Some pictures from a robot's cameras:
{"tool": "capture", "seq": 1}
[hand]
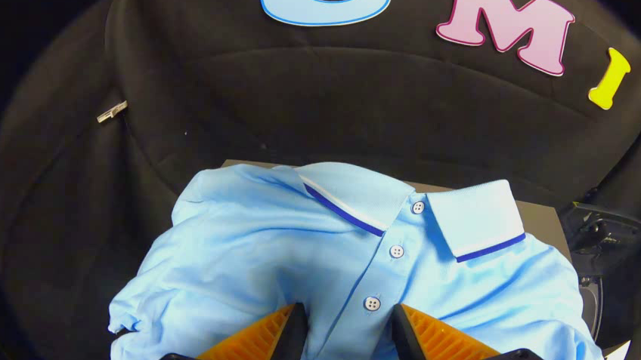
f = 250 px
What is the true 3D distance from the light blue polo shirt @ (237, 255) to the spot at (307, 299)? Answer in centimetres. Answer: approximately 5.4 centimetres
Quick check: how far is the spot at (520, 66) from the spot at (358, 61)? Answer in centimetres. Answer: approximately 42.0 centimetres
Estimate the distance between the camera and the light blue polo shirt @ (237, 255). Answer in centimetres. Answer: approximately 14.3 centimetres
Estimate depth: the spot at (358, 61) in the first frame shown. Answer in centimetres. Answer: approximately 52.0 centimetres
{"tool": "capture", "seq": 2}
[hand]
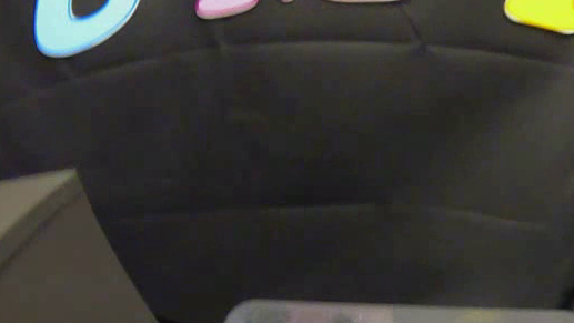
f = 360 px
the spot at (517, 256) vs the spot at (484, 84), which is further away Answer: the spot at (517, 256)
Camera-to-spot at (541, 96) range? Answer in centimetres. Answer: approximately 52.5 centimetres
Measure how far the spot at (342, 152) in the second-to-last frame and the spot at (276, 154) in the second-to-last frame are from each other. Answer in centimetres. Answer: approximately 20.6 centimetres
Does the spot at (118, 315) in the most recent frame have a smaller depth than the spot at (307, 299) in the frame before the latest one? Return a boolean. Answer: false
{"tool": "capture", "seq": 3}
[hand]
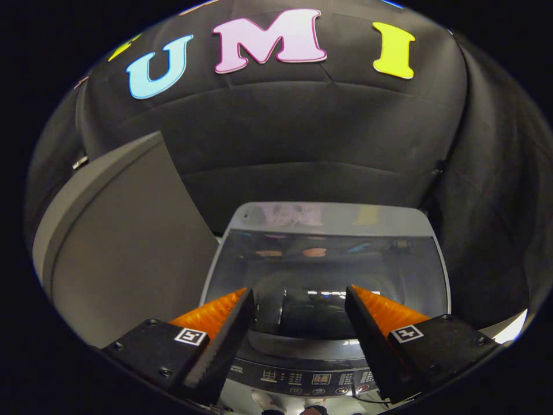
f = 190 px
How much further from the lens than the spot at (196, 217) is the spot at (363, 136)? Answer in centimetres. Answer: approximately 29.7 centimetres
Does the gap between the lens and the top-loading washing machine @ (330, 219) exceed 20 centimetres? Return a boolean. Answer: true
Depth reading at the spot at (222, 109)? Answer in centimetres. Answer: approximately 54.9 centimetres
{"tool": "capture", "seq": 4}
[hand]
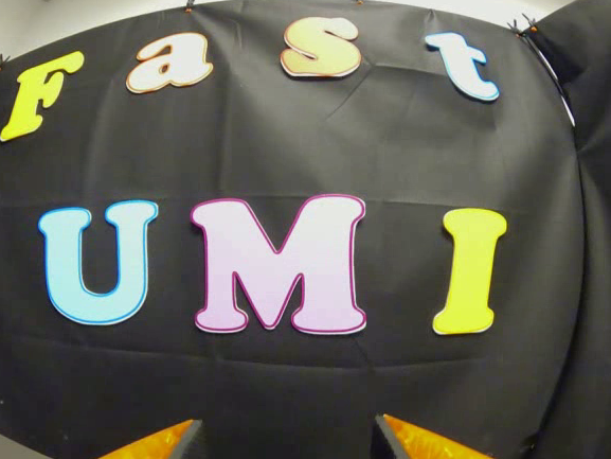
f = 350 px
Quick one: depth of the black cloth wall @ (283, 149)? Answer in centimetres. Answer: approximately 73.2 centimetres
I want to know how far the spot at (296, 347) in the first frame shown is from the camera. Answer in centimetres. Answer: approximately 9.2 centimetres
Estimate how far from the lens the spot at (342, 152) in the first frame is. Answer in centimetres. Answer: approximately 74.4 centimetres
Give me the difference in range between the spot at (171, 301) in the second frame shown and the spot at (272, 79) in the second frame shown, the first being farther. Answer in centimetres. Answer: approximately 29.1 centimetres
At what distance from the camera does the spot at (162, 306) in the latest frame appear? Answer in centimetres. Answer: approximately 68.1 centimetres
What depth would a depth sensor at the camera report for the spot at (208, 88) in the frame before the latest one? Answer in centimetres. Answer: approximately 48.6 centimetres
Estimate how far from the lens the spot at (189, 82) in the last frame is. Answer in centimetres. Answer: approximately 75.5 centimetres
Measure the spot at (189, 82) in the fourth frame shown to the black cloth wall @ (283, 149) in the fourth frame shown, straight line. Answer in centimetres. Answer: approximately 32.7 centimetres
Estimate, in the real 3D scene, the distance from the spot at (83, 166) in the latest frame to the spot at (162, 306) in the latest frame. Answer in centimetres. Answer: approximately 44.5 centimetres
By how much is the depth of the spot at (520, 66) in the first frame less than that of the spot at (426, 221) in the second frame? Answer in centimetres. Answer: 27.0 centimetres
